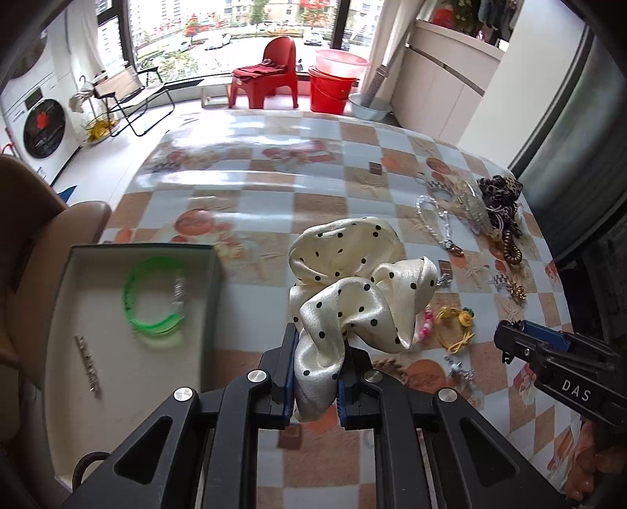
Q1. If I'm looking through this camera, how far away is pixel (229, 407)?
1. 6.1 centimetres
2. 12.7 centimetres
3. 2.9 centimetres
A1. 1. 6.1 centimetres

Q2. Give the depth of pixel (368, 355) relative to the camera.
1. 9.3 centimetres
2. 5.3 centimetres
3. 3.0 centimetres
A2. 1. 9.3 centimetres

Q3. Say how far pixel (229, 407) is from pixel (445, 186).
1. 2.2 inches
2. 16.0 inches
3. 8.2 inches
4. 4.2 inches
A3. 2. 16.0 inches

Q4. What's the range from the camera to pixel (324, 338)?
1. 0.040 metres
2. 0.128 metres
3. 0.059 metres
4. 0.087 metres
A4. 4. 0.087 metres

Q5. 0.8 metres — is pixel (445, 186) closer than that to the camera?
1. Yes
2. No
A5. 1. Yes

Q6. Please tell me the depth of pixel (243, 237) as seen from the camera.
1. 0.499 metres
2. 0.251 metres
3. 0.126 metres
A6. 2. 0.251 metres

